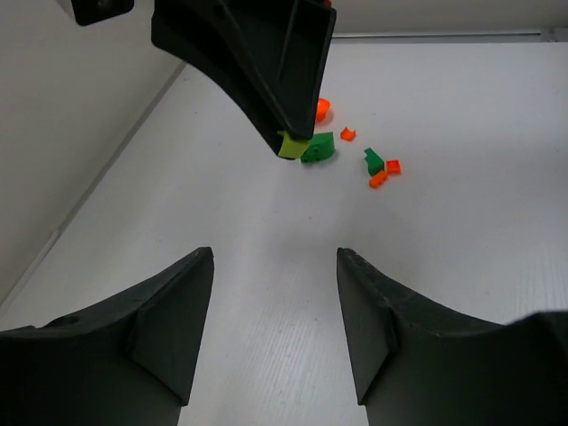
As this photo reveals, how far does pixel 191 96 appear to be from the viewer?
63.0cm

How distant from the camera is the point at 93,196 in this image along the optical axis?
533 mm

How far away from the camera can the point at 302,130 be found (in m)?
0.192

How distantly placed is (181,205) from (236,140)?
0.133 meters

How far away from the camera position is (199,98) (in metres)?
0.622

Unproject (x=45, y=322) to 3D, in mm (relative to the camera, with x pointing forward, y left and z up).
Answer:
(422, 289, -133)

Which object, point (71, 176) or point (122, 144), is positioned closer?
point (71, 176)

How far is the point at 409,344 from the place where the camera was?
0.202 ft

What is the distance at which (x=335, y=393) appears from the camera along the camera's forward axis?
31.4cm

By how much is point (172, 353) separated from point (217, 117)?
52.6 centimetres

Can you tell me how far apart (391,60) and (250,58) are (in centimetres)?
45.6

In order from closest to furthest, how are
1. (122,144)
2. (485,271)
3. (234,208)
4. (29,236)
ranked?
1. (485,271)
2. (234,208)
3. (29,236)
4. (122,144)

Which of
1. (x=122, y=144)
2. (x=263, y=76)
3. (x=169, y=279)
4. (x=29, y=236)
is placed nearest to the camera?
(x=169, y=279)

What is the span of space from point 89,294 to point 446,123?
508 mm

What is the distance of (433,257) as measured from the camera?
1.207 ft

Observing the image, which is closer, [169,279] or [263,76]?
[169,279]

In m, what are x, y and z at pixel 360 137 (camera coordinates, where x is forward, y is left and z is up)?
(0.487, -0.106, 0.104)

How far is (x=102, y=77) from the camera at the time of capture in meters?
0.564

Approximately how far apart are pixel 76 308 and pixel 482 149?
53.5 cm

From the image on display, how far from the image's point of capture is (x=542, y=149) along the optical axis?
41.4cm

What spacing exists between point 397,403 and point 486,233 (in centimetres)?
35.4

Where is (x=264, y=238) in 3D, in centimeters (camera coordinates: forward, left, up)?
(42.5, 2.4, -3.0)

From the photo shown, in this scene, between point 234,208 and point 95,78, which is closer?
point 234,208
